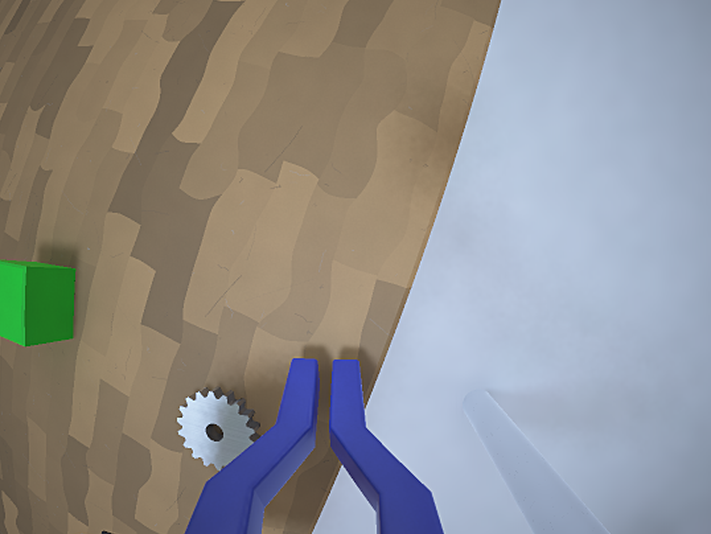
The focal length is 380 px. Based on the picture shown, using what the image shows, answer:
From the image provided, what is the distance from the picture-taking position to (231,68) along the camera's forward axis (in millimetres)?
148

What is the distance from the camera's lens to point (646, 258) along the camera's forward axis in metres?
0.994

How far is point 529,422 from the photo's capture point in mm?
1016

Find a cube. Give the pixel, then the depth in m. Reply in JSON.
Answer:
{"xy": [31, 302], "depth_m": 0.122}

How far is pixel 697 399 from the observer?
954mm

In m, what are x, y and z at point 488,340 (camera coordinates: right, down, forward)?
(0.381, 0.213, 1.035)

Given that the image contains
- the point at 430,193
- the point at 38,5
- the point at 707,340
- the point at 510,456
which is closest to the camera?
the point at 430,193

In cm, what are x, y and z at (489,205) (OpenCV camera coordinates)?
(38.9, -17.6, 104.4)

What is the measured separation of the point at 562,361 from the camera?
101.3 centimetres

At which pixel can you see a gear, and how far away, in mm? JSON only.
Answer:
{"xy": [222, 415], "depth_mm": 136}

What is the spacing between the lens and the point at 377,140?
14.2 centimetres

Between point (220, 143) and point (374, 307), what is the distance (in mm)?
93

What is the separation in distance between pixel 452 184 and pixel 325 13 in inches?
37.92

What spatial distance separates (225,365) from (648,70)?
1.639 metres

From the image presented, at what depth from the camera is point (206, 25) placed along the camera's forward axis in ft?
0.492

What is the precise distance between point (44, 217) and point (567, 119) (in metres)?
1.298

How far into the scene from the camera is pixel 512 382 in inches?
40.34

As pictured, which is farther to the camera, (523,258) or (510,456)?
(523,258)

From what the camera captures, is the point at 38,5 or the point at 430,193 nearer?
the point at 430,193
